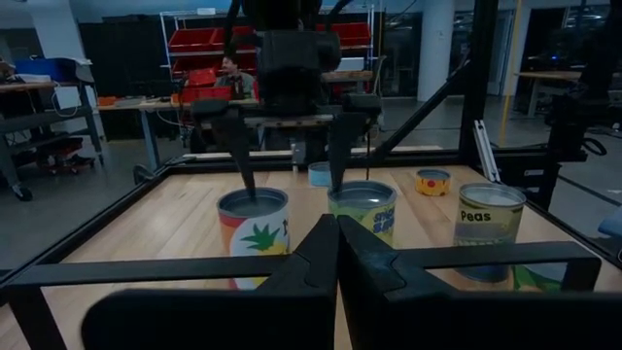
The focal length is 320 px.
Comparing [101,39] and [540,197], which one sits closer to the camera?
[540,197]

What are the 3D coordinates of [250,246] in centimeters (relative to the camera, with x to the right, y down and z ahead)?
(-5.7, 6.2, 28.4)

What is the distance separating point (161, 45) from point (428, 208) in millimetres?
4702

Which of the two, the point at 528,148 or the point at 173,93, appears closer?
the point at 528,148

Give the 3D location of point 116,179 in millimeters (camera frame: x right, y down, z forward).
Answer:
(-2288, 18, 3623)

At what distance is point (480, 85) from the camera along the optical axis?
0.731 metres

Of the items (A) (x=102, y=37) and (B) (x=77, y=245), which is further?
(A) (x=102, y=37)

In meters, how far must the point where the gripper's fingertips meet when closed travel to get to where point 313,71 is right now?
0.198

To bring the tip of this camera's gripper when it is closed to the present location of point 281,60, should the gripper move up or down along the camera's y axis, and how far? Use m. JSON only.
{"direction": "up", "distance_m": 0.118}

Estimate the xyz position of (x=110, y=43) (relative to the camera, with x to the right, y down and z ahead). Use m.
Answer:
(-2.698, -1.789, 4.136)

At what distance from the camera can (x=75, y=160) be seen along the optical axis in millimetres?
4075

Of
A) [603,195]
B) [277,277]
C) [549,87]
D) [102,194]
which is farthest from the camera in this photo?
[549,87]

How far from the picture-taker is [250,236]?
280 mm

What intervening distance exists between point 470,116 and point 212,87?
10.207 feet

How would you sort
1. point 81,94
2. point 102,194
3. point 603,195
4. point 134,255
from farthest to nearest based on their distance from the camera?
point 81,94 > point 102,194 > point 603,195 > point 134,255

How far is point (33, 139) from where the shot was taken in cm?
370.0

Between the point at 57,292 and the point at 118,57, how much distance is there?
4793 mm

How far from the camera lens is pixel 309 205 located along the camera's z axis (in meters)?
0.591

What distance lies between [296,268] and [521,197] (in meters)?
0.373

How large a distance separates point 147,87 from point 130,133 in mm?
1689

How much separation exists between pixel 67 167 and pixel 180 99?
1.959 meters

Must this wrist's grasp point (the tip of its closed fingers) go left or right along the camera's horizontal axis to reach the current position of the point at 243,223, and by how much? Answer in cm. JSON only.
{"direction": "left", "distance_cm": 7.1}

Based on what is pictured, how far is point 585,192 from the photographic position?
2750mm

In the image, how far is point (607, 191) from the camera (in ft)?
8.892

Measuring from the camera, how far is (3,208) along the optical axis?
2975mm

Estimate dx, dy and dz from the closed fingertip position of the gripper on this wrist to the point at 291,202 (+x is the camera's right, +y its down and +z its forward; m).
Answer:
(-0.053, 0.029, 0.499)

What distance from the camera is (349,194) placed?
30.2 centimetres
